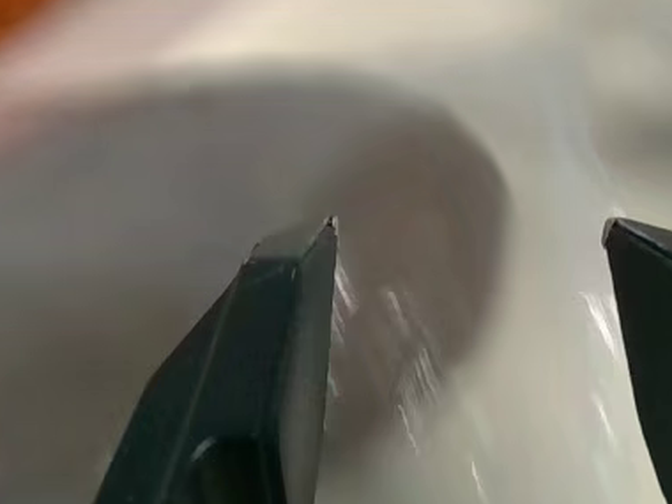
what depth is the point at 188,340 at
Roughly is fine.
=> approximately 0.07 m
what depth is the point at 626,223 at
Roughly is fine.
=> approximately 0.09 m
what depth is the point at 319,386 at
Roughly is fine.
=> approximately 0.08 m
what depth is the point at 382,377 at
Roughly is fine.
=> approximately 0.21 m
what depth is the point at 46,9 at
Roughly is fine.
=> approximately 0.40 m
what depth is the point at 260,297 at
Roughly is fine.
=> approximately 0.07 m
